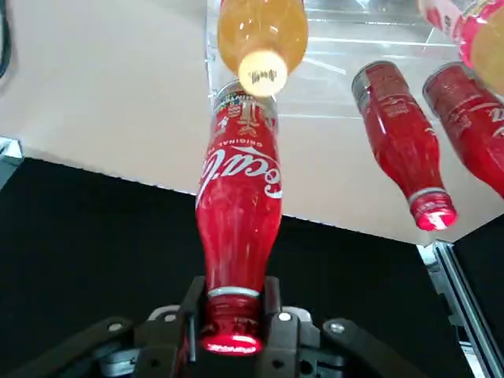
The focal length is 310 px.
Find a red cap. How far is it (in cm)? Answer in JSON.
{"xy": [433, 210], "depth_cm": 21.6}
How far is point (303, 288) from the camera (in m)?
0.703
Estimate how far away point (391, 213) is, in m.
0.791
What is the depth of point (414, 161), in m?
0.242
